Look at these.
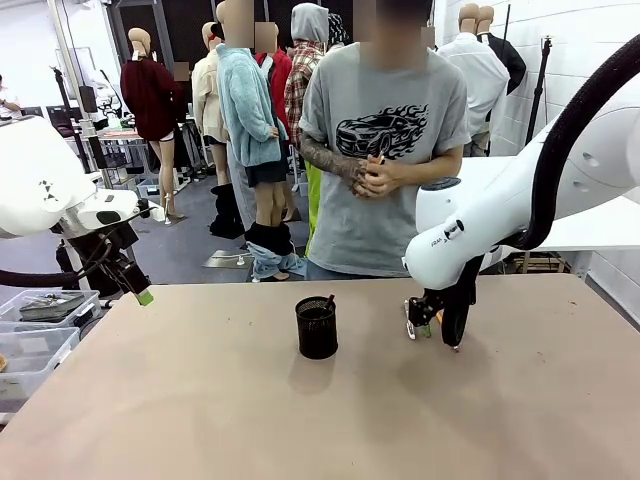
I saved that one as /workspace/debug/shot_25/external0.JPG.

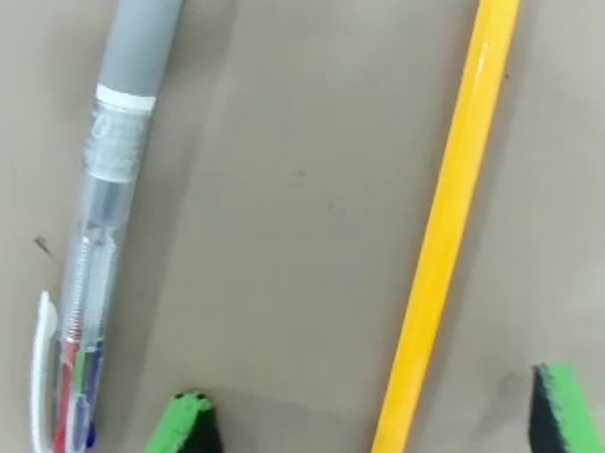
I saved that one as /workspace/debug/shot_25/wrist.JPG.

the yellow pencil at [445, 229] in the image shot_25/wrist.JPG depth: 12.7 centimeters.
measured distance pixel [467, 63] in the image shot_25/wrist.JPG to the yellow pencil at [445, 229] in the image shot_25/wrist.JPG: 3.3 centimeters.
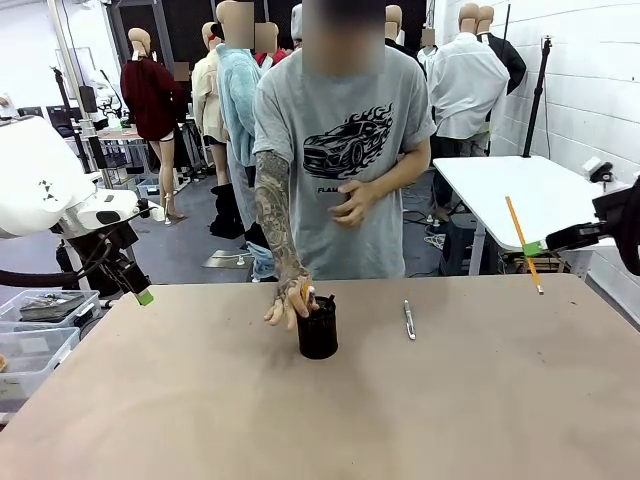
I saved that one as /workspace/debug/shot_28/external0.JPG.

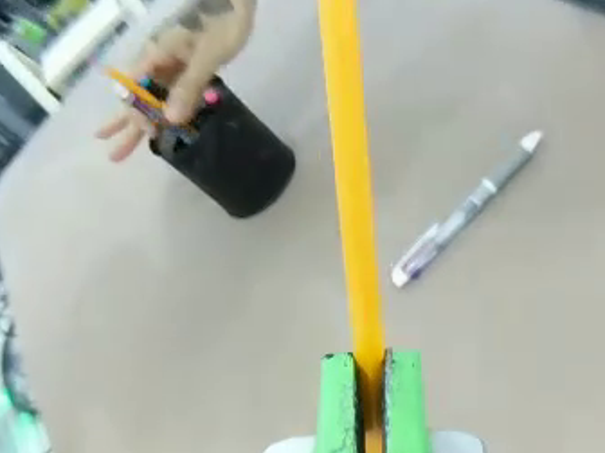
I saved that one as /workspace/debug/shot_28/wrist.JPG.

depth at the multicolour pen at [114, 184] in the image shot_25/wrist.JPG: 11.9 centimeters.
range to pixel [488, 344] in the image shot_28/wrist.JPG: 37.4 centimeters.
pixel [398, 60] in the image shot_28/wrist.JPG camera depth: 55.6 centimeters.
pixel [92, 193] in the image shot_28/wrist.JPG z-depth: 75.3 centimeters.
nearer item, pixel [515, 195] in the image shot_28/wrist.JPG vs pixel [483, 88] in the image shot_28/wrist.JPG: Pixel [515, 195] in the image shot_28/wrist.JPG.
